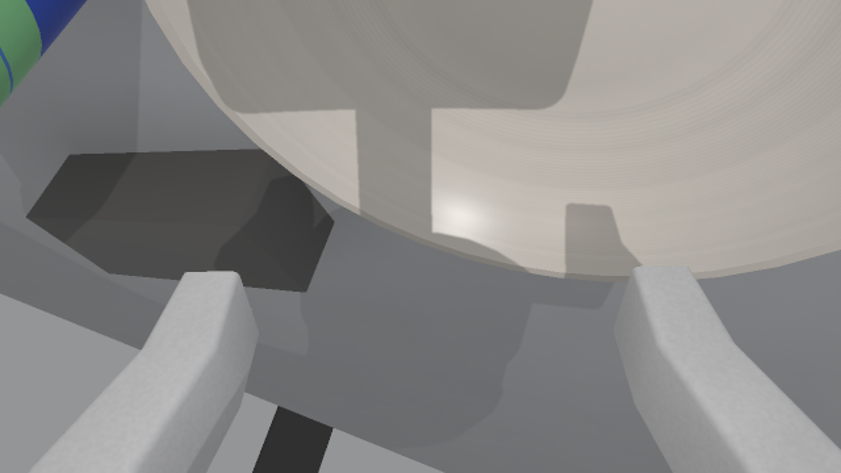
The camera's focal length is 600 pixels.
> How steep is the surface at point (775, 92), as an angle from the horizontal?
35°
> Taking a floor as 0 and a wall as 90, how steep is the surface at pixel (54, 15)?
90°
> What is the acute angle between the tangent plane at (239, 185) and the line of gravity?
0°
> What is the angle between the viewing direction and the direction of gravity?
61°
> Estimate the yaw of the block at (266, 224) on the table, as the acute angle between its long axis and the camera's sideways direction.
21°
